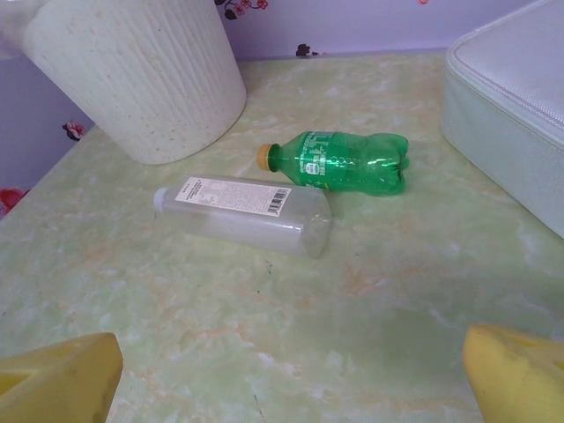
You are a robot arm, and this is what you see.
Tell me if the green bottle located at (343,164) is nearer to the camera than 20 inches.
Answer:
yes
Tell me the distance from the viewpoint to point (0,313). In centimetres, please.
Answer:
Roughly 42.2 centimetres.
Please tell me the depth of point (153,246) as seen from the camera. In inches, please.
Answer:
Close to 16.2 inches.
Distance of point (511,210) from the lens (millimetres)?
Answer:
I'd say 302 millimetres.
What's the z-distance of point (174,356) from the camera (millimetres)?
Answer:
Around 316 millimetres.
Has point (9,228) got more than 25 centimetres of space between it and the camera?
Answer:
yes
